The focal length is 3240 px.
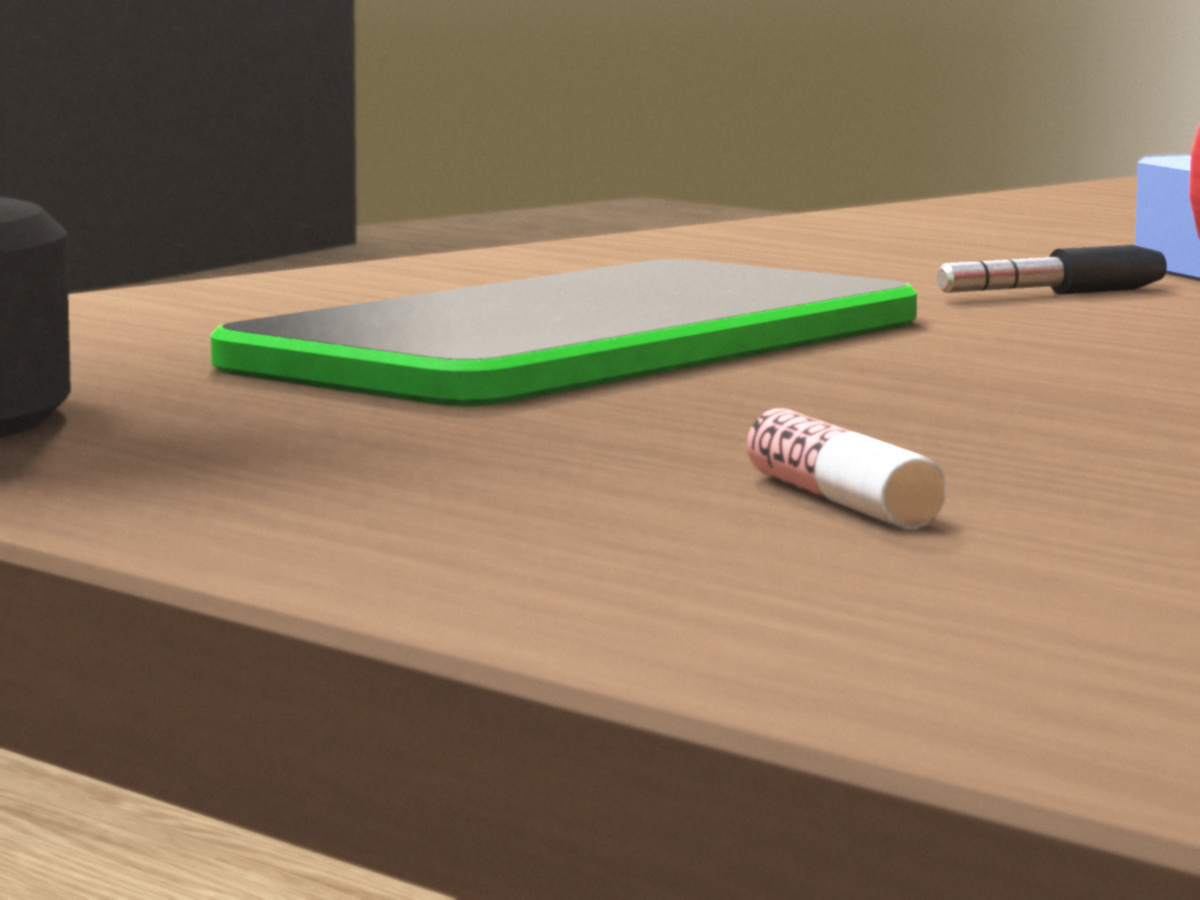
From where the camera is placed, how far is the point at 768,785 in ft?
1.142

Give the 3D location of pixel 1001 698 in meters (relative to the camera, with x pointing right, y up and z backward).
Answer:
(0.045, -0.028, -0.367)

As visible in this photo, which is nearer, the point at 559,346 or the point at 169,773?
the point at 169,773

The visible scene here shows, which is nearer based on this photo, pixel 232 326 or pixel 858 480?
pixel 858 480

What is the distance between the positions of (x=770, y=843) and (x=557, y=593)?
3.02 inches

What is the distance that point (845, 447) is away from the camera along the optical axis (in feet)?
1.541

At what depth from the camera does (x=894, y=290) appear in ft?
2.144

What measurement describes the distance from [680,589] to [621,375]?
0.552 ft

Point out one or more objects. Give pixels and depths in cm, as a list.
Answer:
- battery (847,468): 46.6 cm

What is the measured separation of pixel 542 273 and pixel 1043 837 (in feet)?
1.407

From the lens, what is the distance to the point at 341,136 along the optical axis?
19.430ft

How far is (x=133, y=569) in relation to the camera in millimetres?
431

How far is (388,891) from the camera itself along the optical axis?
2243mm

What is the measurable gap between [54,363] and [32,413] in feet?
0.034

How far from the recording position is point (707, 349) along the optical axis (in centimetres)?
60.5

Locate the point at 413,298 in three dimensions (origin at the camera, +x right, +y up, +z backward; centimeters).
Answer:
(-3.7, 3.0, -63.5)

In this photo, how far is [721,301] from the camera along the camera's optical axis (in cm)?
63.3
